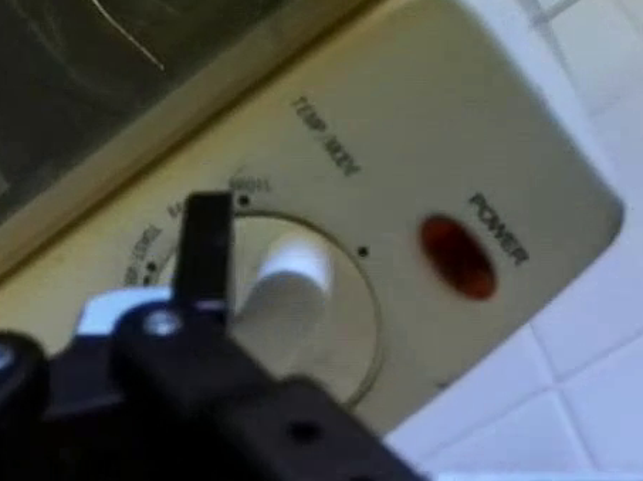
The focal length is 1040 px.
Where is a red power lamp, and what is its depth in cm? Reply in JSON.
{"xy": [459, 257], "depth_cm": 17.4}
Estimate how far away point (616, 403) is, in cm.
40.3
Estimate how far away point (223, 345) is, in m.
0.116
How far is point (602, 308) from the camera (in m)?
0.432
